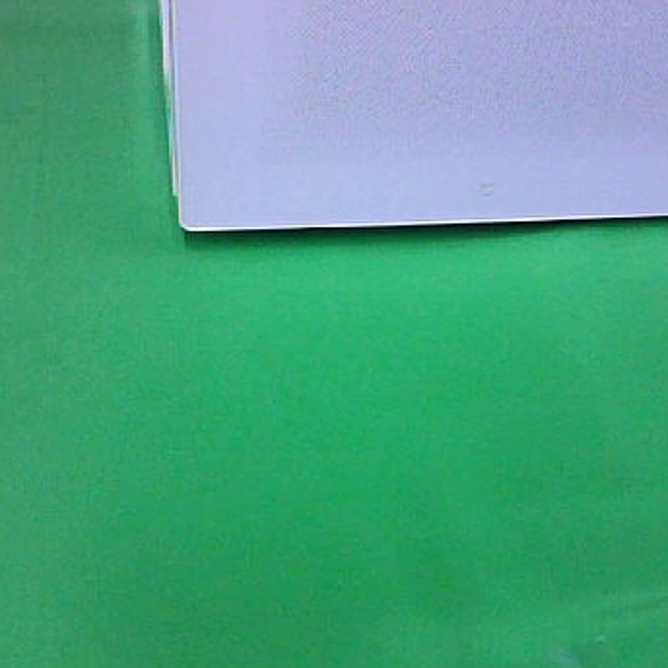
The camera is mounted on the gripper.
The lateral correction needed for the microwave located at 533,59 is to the right.
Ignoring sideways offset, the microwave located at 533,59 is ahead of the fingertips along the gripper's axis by 397 mm.
